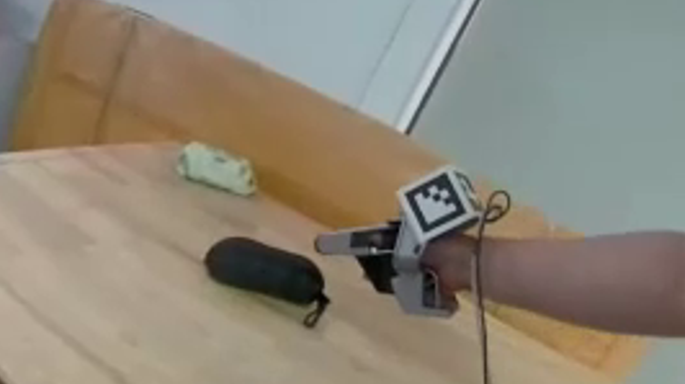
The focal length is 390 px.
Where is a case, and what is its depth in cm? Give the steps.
Position in the image: (266, 269)
Opposite edges: (212, 246), (328, 301)
Size in pixels = sqrt((328 - 212)**2 + (301 - 246)**2) = 128 px
Real size ~ 17.4 cm
Distance from the camera = focal length * real size / size in pixels = 390 * 17.4 / 128 = 53.0 cm
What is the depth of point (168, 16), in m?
0.903
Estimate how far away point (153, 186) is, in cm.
64.2
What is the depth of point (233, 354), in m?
0.398
